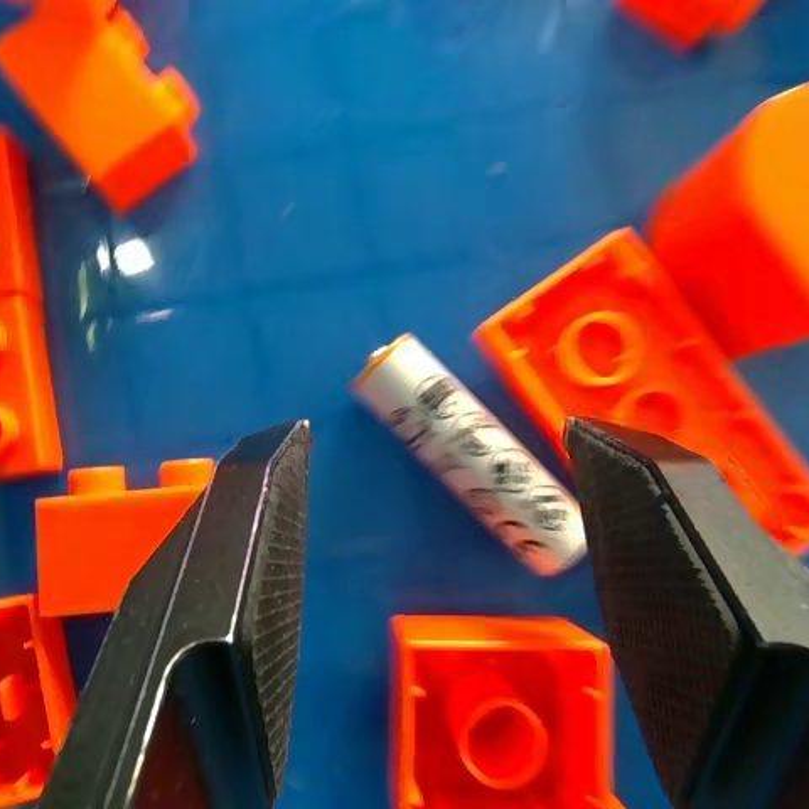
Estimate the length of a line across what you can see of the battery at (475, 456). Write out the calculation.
Real span ≈ 1.5 cm
Edge pixels: (447, 485), (505, 427)
Span in the image = √((505 − 447)² + (485 − 427)²) = 82 px
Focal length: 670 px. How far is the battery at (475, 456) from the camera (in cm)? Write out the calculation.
Distance = focal length × real span ÷ span in the image = 670 × 1.5 ÷ 82 = 12.3 cm
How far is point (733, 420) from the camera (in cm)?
11.7
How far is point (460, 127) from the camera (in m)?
0.139
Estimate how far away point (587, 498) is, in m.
0.103
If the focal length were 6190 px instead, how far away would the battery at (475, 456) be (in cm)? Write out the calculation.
Distance = focal length × real span ÷ span in the image = 6190 × 1.5 ÷ 82 = 113.2 cm
